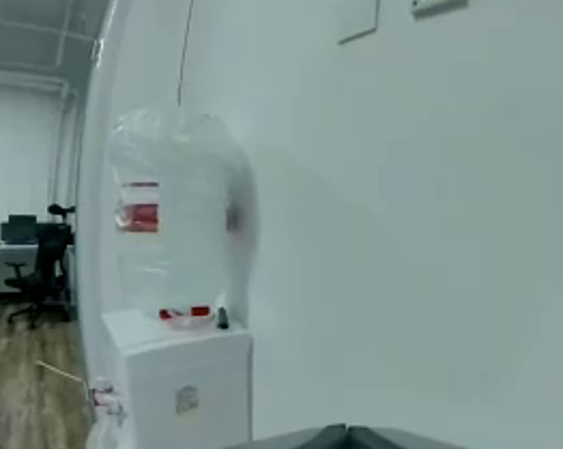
Estimate how far from the lens the point at (533, 426) is. (in cm) Digits only. 26.0
Which one is closer to the lens, the white cabinet at pixel (177, 383) or the point at (95, 432), in this image? white cabinet at pixel (177, 383)
Depth reading at the point at (188, 140)? (in cm) Digits only. 63.1
Where along the depth axis is the point at (529, 284), counting from the camera? (in cm) Digits only. 29.2
What's the range from the camera to the point at (364, 396)? (in cm) Digits only. 46.6
